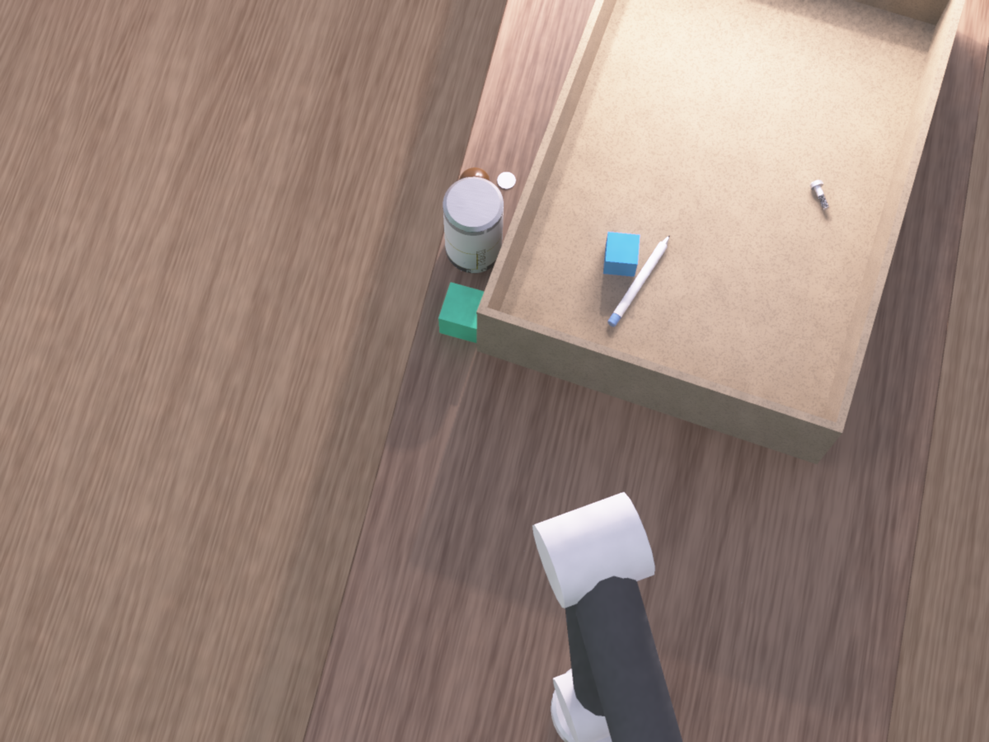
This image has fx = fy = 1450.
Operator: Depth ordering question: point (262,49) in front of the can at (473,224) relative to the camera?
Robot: No.
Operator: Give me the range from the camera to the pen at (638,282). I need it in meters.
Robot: About 1.67 metres.
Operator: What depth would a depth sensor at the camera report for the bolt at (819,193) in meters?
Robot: About 1.71 metres.
